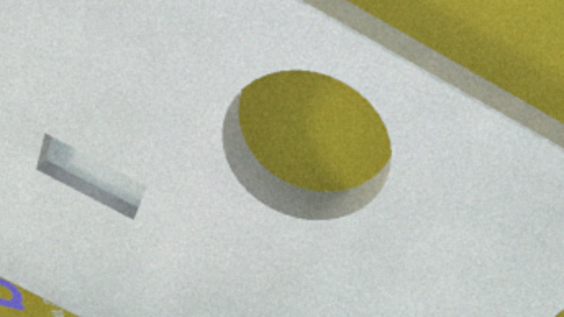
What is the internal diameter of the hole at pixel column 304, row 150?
0.04 m.
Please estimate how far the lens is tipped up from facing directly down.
36 deg.
